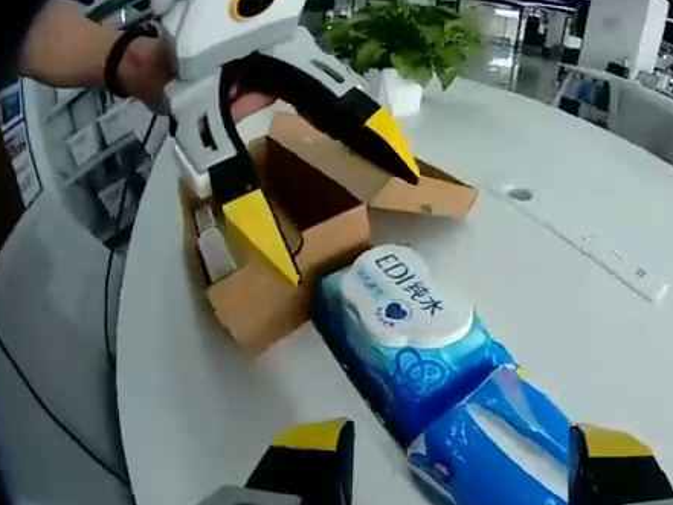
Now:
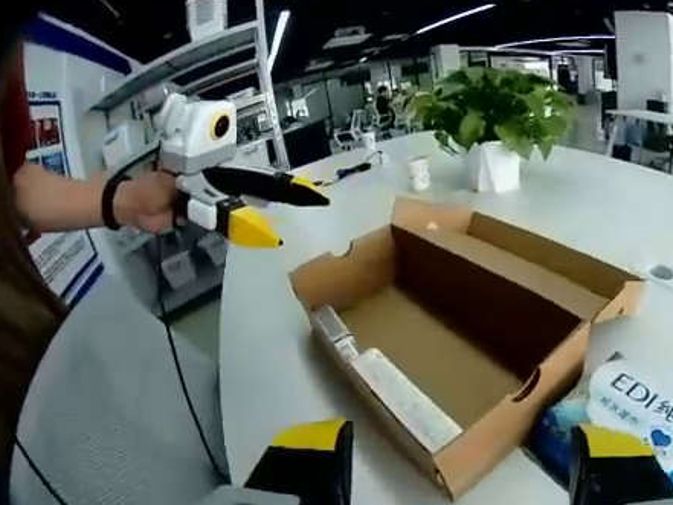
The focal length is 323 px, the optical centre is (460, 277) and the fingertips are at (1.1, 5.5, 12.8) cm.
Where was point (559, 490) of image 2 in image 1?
[331, 359]
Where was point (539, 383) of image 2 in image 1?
[306, 250]
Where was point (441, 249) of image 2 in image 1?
[293, 154]
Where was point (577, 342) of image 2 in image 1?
[355, 223]
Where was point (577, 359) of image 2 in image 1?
[358, 241]
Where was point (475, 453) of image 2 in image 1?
[251, 302]
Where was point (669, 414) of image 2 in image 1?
[417, 293]
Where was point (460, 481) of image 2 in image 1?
[243, 327]
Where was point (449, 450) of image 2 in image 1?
[222, 286]
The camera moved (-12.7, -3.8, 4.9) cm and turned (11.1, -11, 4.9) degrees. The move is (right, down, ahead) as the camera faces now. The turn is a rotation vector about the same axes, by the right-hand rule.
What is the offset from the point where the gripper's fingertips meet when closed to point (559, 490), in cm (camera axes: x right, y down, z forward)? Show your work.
In image 1: (331, 359)
Lens distortion: too large to triangulate
Depth by eye ≈ 19.9 cm
Right of the camera ≈ 7.6 cm
Down from the camera ≈ 16.3 cm
From the fingertips = (right, down, depth) - fingertips = (7.6, 16.3, 19.9) - (1.1, 5.5, 12.8) = (6.5, 10.8, 7.1) cm
Would the fingertips close on that exact spot? no
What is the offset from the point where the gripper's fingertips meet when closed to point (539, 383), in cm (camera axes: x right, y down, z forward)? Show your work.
In image 1: (306, 250)
Lens distortion: too large to triangulate
Depth by eye ≈ 20.4 cm
Right of the camera ≈ 5.3 cm
Down from the camera ≈ 7.2 cm
From the fingertips = (right, down, depth) - fingertips = (5.3, 7.2, 20.4) - (1.1, 5.5, 12.8) = (4.2, 1.7, 7.6) cm
Would the fingertips close on that exact spot? no
